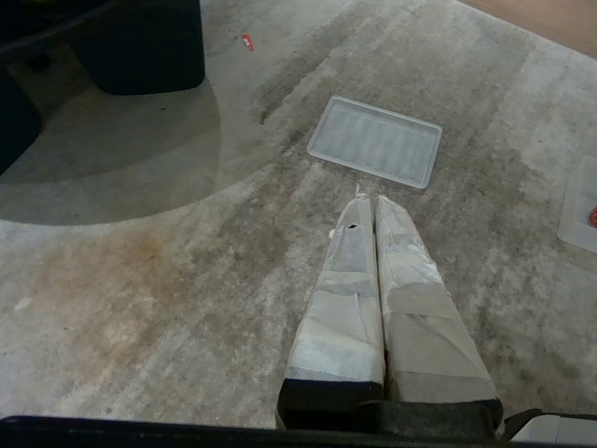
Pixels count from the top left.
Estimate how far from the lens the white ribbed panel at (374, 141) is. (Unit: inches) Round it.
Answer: approx. 35 inches
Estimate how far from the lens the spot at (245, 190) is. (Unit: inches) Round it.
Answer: approx. 33 inches
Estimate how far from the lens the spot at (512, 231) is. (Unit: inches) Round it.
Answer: approx. 31 inches
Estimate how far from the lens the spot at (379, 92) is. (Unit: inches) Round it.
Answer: approx. 38 inches
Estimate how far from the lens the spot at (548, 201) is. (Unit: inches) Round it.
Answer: approx. 32 inches
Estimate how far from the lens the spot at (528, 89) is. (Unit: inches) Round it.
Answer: approx. 38 inches
